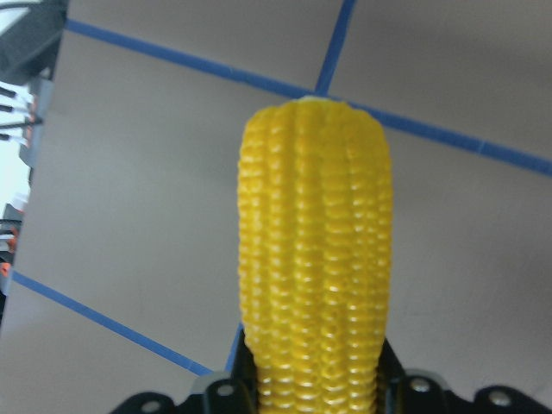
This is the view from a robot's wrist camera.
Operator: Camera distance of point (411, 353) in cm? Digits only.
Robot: 28.9
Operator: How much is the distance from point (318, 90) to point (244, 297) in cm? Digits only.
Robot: 20.0
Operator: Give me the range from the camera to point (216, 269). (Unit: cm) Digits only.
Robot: 32.6
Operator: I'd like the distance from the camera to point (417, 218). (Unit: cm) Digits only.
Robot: 28.2
